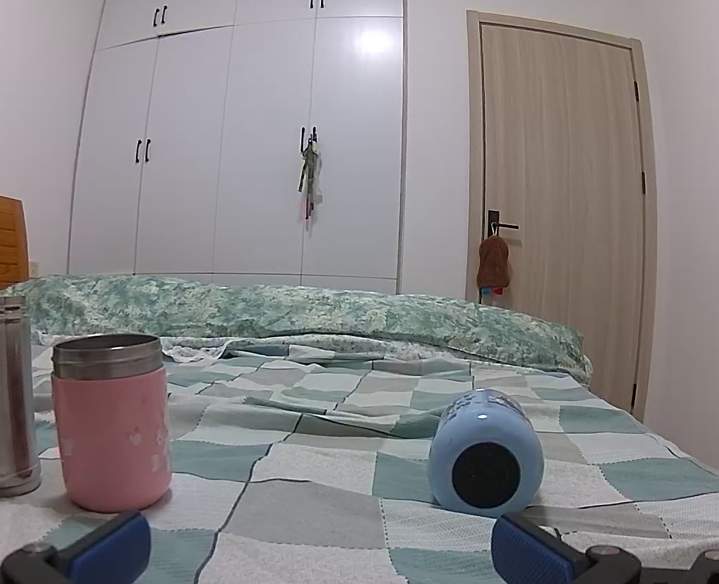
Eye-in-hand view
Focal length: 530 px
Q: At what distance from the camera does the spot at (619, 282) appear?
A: 2.34m
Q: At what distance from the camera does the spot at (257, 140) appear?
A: 2.53m
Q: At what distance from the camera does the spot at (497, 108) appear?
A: 2.42m
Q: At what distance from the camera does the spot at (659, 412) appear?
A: 2.19m
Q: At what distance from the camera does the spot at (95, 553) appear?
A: 0.09m
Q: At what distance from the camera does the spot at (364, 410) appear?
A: 0.71m
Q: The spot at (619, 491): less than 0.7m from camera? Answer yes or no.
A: Yes
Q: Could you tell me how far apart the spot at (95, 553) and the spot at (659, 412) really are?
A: 2.63m
